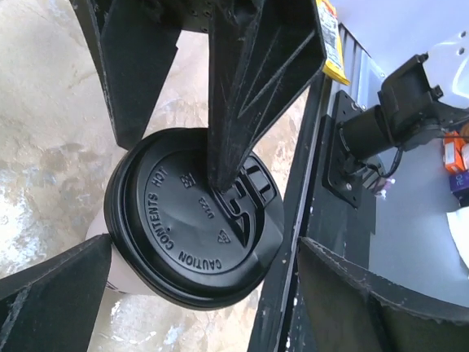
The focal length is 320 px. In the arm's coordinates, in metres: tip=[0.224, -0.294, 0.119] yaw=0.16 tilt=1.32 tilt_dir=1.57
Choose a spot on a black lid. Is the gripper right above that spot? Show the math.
Black lid: at (203, 246)
Going straight down, the gripper lands at: (202, 244)
Offset right in the image ≈ -0.006 m
Offset up in the image ≈ -0.003 m
Image right, in the arm's axes = (cos(yaw), sin(yaw)) = (cos(0.16), sin(0.16)) = (0.987, 0.159)
Image up, in the arm's axes = (-sin(yaw), cos(yaw)) = (-0.159, 0.987)
Move = offset right · image right + offset up · image up = -0.006 · (0.987, 0.159) + (-0.003) · (-0.159, 0.987) = (-0.005, -0.004) m
New position = tip + move = (0.224, -0.294) + (-0.005, -0.004) = (0.219, -0.298) m
Distance to move = √((-0.005)² + (-0.004)²) = 0.006 m
Lined up (within 0.02 m)? 0.006 < 0.02, so yes
